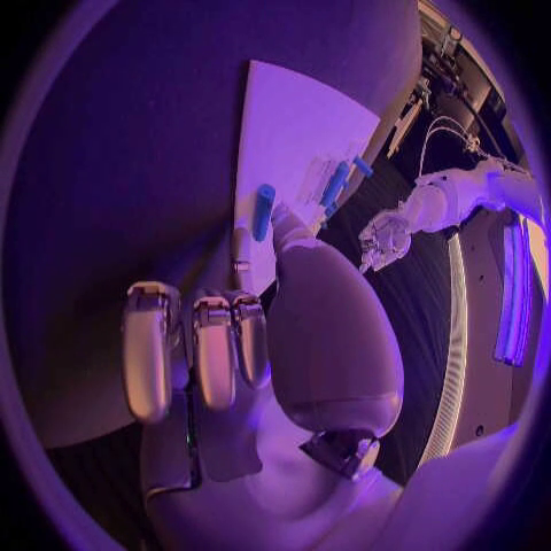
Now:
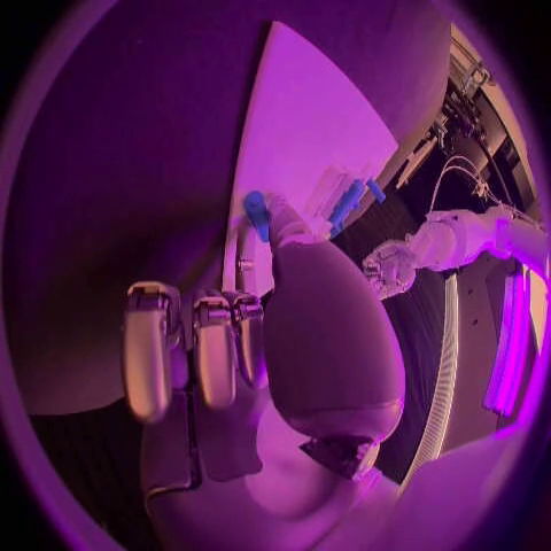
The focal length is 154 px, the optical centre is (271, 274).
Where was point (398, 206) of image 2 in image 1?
[392, 173]
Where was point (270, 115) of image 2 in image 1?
[260, 135]
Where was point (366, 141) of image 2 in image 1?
[346, 126]
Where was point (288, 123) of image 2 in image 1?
[275, 136]
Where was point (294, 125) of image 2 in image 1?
[279, 136]
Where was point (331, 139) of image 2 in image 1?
[312, 135]
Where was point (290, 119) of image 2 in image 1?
[276, 133]
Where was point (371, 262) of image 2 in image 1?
[367, 235]
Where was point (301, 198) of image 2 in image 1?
[293, 190]
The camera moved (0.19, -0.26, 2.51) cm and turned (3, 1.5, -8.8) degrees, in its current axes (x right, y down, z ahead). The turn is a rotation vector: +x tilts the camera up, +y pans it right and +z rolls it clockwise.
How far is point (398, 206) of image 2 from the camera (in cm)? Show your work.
In image 1: (392, 173)
Lens distortion: too large to triangulate
Estimated depth ≈ 117.6 cm
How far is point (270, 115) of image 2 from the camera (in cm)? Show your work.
In image 1: (260, 135)
Lens distortion: too large to triangulate
Estimated depth ≈ 6.4 cm
